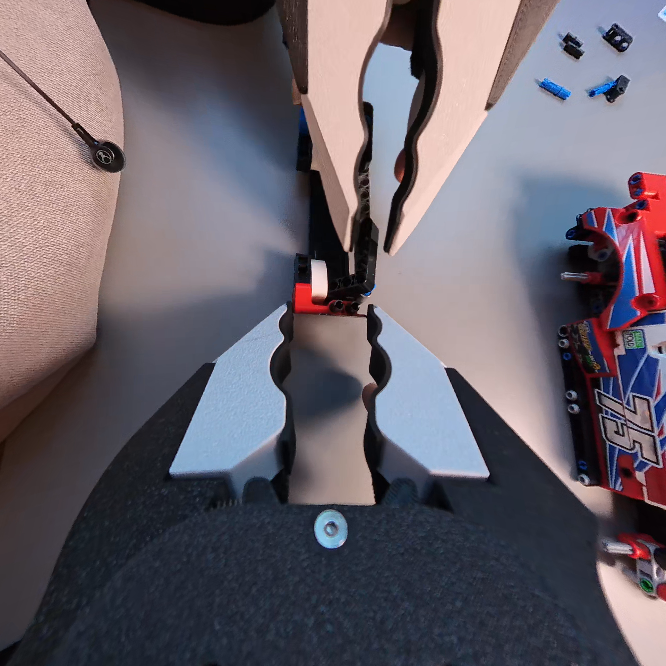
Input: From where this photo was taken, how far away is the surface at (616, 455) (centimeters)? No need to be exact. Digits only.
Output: 15
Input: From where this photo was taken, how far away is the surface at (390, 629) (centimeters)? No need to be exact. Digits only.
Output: 4
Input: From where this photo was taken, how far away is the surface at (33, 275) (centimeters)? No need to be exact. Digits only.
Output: 11
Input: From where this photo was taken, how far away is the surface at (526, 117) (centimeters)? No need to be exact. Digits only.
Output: 21
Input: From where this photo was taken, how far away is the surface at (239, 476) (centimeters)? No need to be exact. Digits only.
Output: 6
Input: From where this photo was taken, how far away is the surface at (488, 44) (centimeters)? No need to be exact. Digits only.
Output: 9
